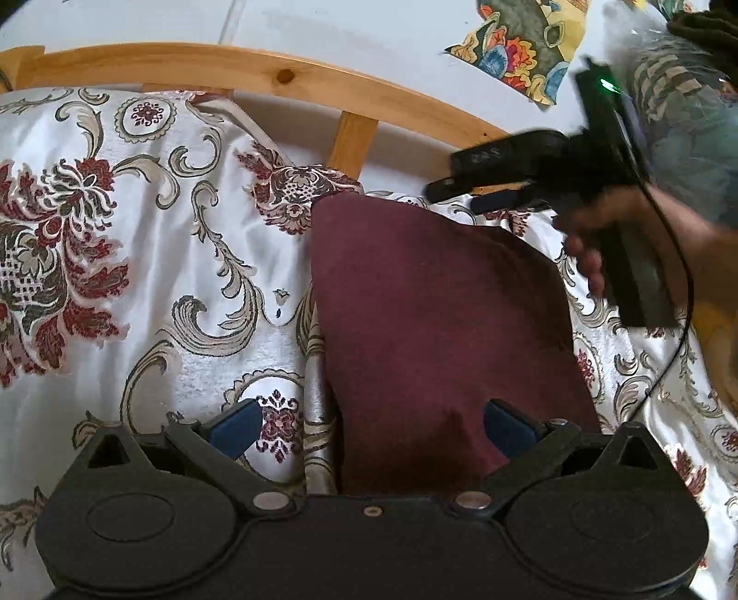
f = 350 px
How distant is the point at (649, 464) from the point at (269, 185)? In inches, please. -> Roughly 15.1in in a straight line.
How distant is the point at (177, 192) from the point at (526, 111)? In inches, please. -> Roughly 22.0in in a straight line.
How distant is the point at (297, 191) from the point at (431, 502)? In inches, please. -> Roughly 14.1in in a straight line.
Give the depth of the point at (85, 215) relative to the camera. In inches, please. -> Roughly 7.0in from the viewpoint.
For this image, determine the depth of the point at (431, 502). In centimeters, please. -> About 6.1cm.
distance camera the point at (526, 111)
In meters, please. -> Somewhere near 0.486m.
